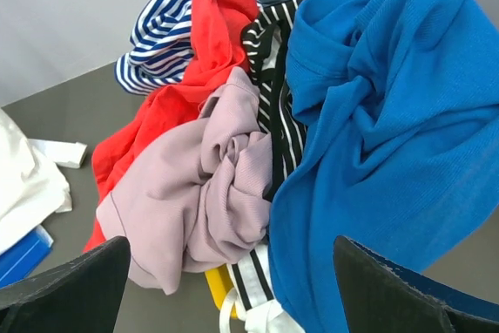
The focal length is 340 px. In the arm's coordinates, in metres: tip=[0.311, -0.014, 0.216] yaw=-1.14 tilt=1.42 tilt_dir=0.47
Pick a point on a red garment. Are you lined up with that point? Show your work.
Red garment: pixel (223, 9)
Where the gripper would land if lowered vertically: (275, 311)
Gap right in the picture ≈ -0.018 m
Gap up in the picture ≈ 0.235 m
Picture right, in the arm's axes = (cos(yaw), sin(yaw)) = (cos(-1.14), sin(-1.14)) = (0.418, -0.909)
Picture up, in the arm's axes = (-sin(yaw), cos(yaw)) = (0.909, 0.418)
Move = gap right × picture right + gap up × picture up = -0.018 × (0.418, -0.909) + 0.235 × (0.909, 0.418) = (0.206, 0.115) m
Target = tip + move = (0.311, -0.014) + (0.206, 0.115) = (0.517, 0.101) m
Length of the move = √(0.206² + 0.115²) = 0.236 m
Lined up (within 0.02 m)? 0.236 ≥ 0.02, so no
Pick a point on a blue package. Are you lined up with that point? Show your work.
Blue package: pixel (22, 259)
Where the gripper would land if lowered vertically: (275, 311)
Gap right in the picture ≈ -0.313 m
Gap up in the picture ≈ 0.088 m
Picture right, in the arm's axes = (cos(yaw), sin(yaw)) = (cos(-1.14), sin(-1.14)) = (0.418, -0.909)
Picture up, in the arm's axes = (-sin(yaw), cos(yaw)) = (0.909, 0.418)
Move = gap right × picture right + gap up × picture up = -0.313 × (0.418, -0.909) + 0.088 × (0.909, 0.418) = (-0.051, 0.321) m
Target = tip + move = (0.311, -0.014) + (-0.051, 0.321) = (0.260, 0.307) m
Length of the move = √((-0.051)² + 0.321²) = 0.325 m
Lined up (within 0.02 m)? 0.325 ≥ 0.02, so no
